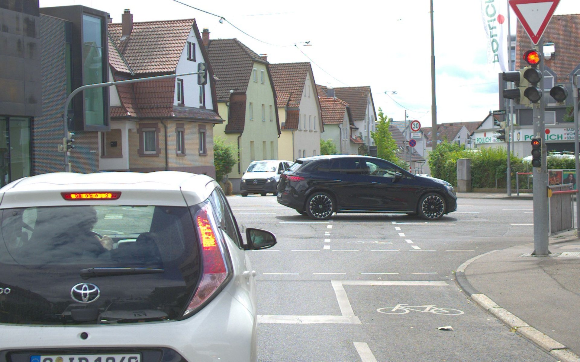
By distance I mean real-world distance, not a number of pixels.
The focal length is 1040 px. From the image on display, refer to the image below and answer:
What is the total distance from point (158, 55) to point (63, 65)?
46.8 feet

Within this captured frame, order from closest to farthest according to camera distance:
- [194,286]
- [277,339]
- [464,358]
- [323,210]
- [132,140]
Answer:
[194,286]
[464,358]
[277,339]
[323,210]
[132,140]

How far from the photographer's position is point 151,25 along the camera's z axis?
217 feet

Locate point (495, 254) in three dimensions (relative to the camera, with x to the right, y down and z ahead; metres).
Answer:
(3.59, 1.33, 17.94)

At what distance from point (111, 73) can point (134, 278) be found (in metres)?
50.6

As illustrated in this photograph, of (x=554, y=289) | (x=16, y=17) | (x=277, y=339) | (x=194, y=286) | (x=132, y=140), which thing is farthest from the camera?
(x=132, y=140)

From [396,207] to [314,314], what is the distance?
54.7 ft

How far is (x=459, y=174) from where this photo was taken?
5081 centimetres

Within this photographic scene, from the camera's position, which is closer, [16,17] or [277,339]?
[277,339]

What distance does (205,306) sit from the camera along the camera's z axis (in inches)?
194

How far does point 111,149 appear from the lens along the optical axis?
61.8m

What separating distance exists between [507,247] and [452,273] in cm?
497

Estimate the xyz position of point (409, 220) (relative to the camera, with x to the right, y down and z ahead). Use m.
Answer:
(3.19, 1.14, 27.19)

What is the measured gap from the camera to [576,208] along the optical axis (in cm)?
2030

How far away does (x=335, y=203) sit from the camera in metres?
27.0

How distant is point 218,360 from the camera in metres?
4.78

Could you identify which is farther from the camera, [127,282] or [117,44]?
[117,44]

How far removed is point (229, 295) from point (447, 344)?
441cm

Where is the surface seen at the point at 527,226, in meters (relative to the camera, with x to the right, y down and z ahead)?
(6.12, 1.23, 26.40)

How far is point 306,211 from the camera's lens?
26.8 m

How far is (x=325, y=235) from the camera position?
72.7ft

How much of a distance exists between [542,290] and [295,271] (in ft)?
12.9

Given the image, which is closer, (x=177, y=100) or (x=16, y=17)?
(x=16, y=17)
